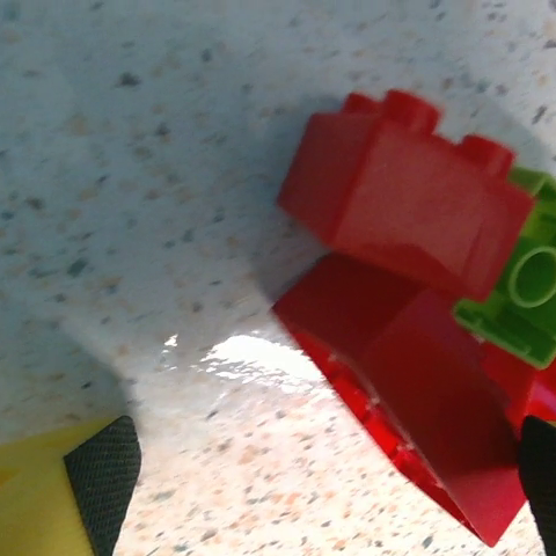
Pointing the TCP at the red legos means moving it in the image up.
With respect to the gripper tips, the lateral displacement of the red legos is 0.01 meters right.
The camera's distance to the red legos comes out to 0.06 meters.
